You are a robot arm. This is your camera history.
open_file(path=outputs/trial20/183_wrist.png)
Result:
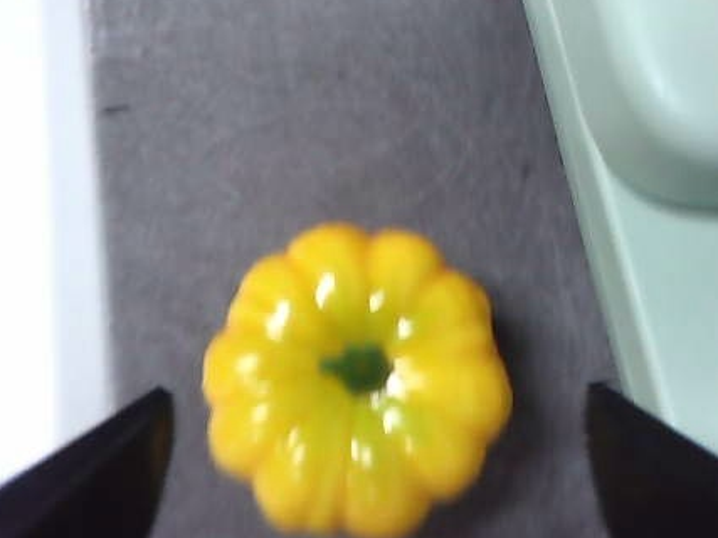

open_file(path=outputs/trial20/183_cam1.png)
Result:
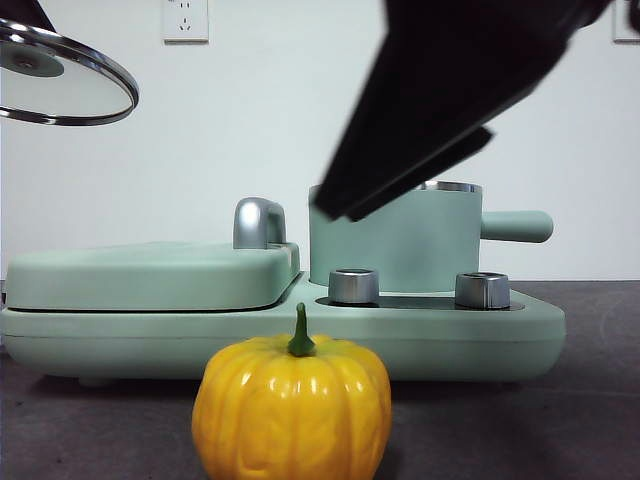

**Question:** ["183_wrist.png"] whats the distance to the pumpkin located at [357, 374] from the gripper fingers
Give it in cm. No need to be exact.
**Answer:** 7 centimeters

